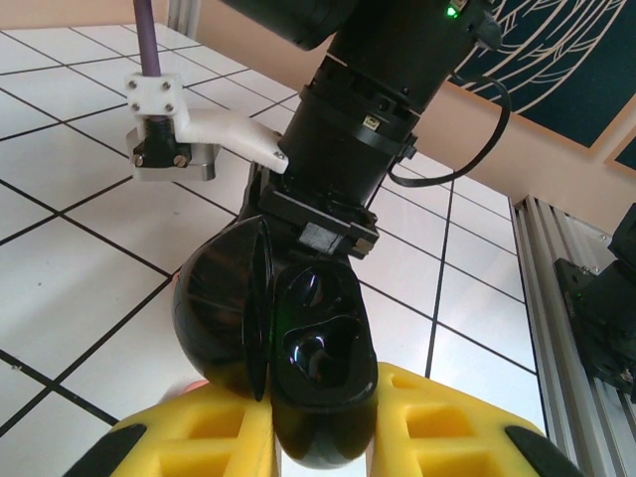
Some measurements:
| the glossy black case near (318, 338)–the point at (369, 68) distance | 13.5 cm |
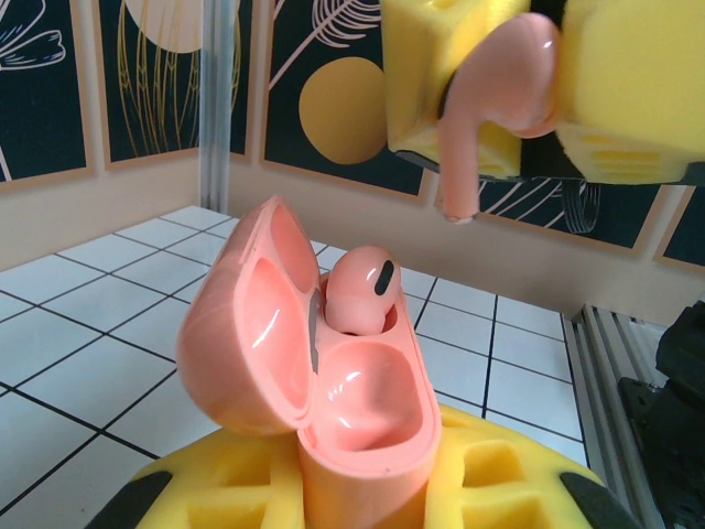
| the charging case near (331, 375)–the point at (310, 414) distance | 1.3 cm |
